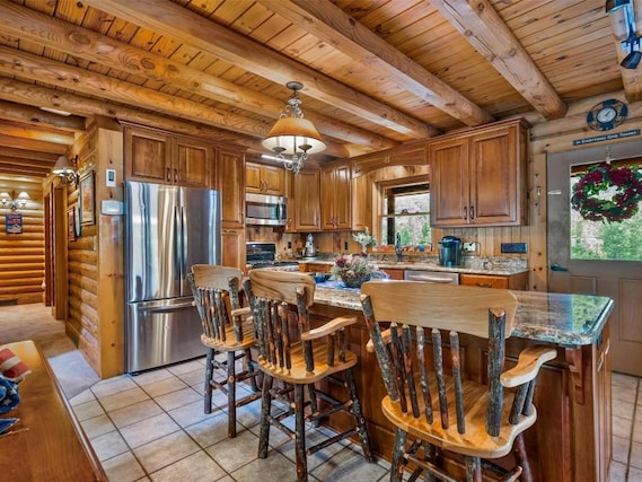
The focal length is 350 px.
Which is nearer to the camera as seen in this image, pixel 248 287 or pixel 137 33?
pixel 248 287

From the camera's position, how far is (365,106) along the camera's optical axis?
3.18 meters

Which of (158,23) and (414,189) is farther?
(414,189)

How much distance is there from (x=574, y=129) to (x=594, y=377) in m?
3.01

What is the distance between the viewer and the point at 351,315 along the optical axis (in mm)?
1975

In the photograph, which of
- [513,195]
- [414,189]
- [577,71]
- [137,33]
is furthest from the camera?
[414,189]

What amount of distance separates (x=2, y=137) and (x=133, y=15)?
364cm

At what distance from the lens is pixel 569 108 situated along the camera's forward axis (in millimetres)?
3342

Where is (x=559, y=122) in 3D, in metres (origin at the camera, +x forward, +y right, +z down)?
(3.41, 2.41, -1.20)

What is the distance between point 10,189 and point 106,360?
653cm

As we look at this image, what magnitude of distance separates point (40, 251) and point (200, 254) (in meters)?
6.32

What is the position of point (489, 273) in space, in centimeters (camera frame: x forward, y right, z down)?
(328, 162, 32)

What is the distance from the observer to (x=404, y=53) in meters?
2.47

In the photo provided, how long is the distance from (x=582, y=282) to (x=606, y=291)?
19 cm

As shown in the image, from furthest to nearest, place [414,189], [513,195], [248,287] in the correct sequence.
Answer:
[414,189]
[513,195]
[248,287]

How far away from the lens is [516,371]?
104 centimetres

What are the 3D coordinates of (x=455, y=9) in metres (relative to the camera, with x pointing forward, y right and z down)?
(1.79, 0.70, -1.21)

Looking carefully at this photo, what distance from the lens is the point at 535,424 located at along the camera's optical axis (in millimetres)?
1360

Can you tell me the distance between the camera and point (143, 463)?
1.96 meters

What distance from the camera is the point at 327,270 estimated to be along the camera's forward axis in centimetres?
487

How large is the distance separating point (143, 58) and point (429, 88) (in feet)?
6.86

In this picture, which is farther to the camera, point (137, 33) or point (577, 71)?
point (577, 71)

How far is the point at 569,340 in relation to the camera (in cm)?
112
